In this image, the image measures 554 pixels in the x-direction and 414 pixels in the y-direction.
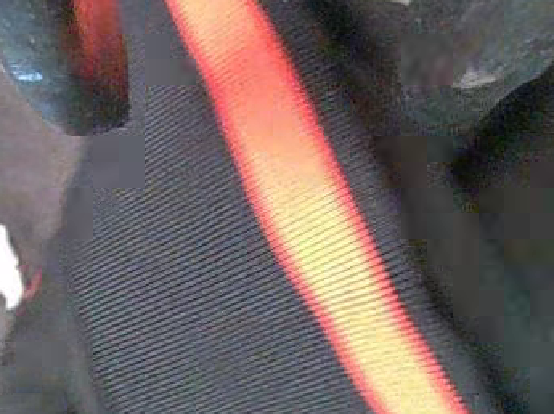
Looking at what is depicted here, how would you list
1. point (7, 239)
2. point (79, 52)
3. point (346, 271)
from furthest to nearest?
point (7, 239), point (346, 271), point (79, 52)

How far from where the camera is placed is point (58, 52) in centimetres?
6.8

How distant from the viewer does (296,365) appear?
11.7cm

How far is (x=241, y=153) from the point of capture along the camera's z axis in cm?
11.3

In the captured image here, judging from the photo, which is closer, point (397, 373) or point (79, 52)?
point (79, 52)

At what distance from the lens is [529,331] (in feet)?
0.393

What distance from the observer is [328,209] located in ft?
0.351

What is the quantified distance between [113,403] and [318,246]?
56 millimetres

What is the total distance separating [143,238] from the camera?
0.404ft

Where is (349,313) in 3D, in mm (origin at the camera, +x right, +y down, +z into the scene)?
(12, 18, 110)

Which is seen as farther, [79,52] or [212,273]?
[212,273]

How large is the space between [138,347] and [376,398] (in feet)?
0.149

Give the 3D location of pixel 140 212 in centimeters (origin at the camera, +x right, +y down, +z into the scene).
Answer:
(-2.6, 0.1, 12.4)

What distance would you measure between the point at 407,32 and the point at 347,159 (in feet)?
0.076

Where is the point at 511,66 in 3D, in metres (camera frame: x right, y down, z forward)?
(0.028, -0.017, 0.078)

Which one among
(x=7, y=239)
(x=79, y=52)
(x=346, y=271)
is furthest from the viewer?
(x=7, y=239)

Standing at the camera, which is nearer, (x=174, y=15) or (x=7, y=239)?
(x=174, y=15)

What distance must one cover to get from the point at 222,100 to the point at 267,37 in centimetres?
1.4

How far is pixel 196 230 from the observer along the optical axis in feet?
0.391

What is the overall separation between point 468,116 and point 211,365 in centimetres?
6.5

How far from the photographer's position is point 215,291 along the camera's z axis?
4.68 inches

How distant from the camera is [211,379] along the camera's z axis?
123 millimetres
